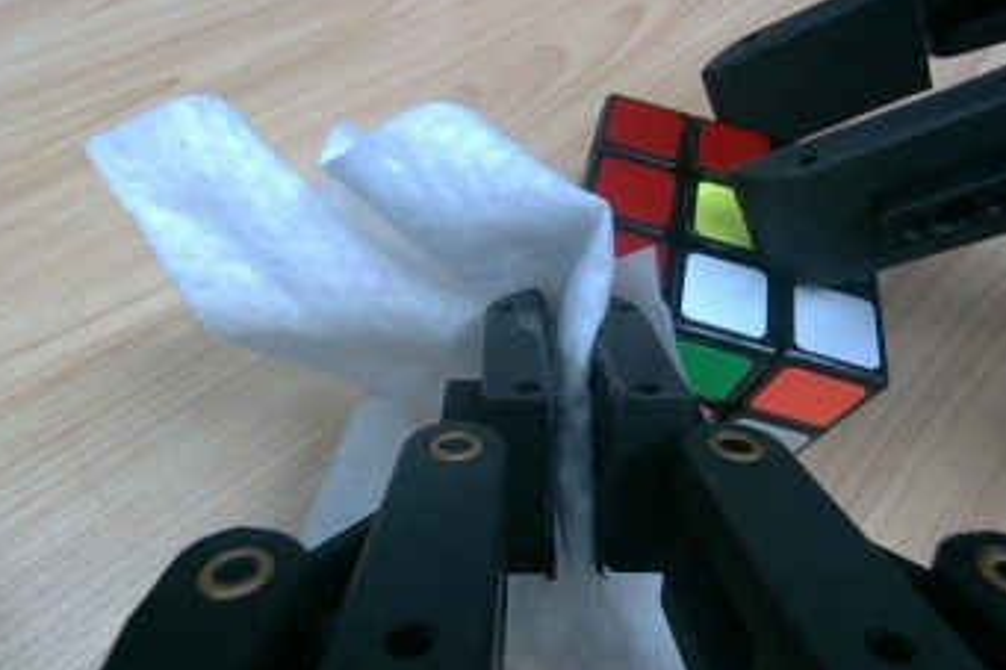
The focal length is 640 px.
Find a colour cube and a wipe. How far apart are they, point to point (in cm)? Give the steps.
Colour cube: at (777, 340), depth ≈ 10.5 cm
Wipe: at (343, 273), depth ≈ 8.8 cm
Offset across the image ≈ 6.8 cm
Depth offset = 10.5 - 8.8 = 1.7 cm
Total distance = √(offset across the image² + depth offset²) = √(6.8² + 1.7²) = 7.0 cm
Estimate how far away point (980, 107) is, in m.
0.085
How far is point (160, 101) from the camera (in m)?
0.196
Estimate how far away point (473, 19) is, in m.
0.239
